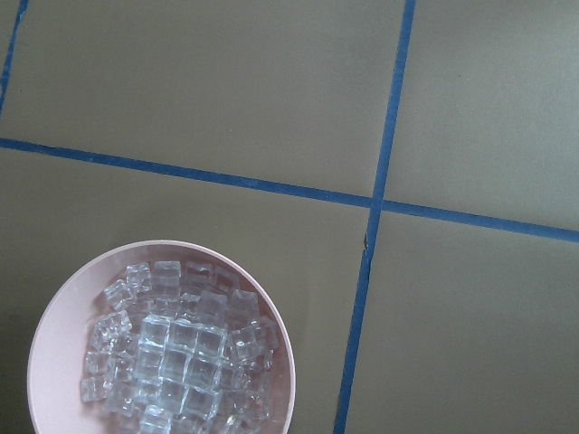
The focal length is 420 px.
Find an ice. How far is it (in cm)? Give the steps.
Position in the image: (93, 391)
Endpoints: (92, 376), (94, 400)
Size in pixels = √((94 - 92)² + (400 - 376)²) = 24 px
Physical size ≈ 2.0 cm
Depth = focal length · physical size / size in pixels = 420 · 2.0 / 24 = 35.0 cm
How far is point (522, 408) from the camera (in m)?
0.374
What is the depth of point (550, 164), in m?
0.389
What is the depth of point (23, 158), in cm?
43.1
